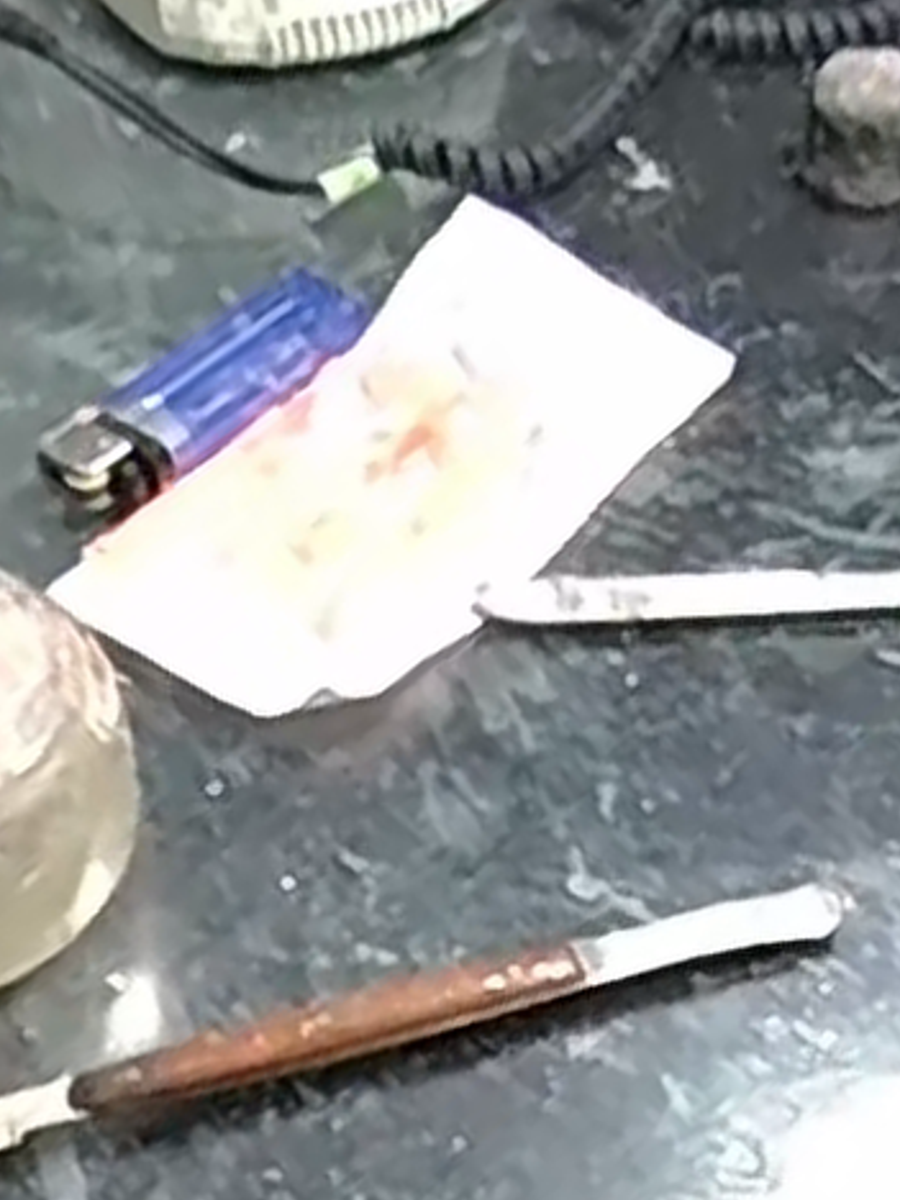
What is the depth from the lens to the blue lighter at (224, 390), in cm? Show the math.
Opposite edges: (61, 490), (354, 295)
True size across the line of sight ≈ 7.6 cm
Size in the image = √((354 − 61)² + (490 − 295)²) = 352 px
Focal length ≈ 1950 px
Distance from the camera = focal length × true size ÷ size in the image = 1950 × 7.6 ÷ 352 = 42.1 cm
